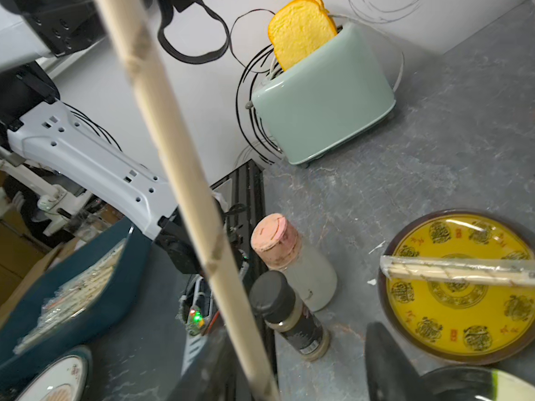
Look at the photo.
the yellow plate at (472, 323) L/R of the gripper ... Right.
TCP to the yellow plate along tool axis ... 12.5 cm.
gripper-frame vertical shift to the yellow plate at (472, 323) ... Down 15.5 cm.
